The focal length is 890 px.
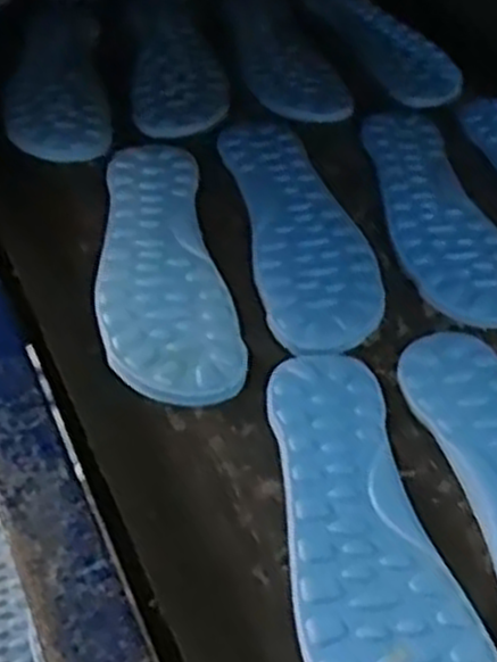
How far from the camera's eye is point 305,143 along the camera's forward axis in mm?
743

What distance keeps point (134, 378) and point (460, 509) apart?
20.2 centimetres

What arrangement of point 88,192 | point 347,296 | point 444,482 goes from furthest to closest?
point 88,192
point 347,296
point 444,482

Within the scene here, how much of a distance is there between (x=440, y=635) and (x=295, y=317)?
0.229 metres

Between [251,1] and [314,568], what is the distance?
0.679m

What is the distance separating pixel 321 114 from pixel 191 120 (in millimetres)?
117

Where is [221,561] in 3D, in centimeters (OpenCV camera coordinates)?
(-1.3, 11.6, 45.3)

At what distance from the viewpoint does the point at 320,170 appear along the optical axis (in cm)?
70.8

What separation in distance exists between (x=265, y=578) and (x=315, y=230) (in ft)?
0.906

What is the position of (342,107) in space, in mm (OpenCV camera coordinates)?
(86, -202, 803)

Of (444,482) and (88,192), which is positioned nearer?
(444,482)

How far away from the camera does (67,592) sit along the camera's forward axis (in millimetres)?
427

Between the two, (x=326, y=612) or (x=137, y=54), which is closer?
(x=326, y=612)

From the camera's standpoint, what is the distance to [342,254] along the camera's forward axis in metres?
0.620

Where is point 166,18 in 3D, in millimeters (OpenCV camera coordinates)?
(-80, -308, 893)

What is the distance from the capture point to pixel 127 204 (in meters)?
0.663

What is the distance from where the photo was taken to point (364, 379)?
20.78 inches

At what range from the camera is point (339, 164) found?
2.352ft

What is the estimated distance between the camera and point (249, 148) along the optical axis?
2.389ft

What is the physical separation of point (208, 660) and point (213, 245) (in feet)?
0.975

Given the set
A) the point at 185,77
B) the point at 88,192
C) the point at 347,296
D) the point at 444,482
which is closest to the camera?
the point at 444,482

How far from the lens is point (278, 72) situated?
84.0cm

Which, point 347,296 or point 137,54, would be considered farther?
point 137,54
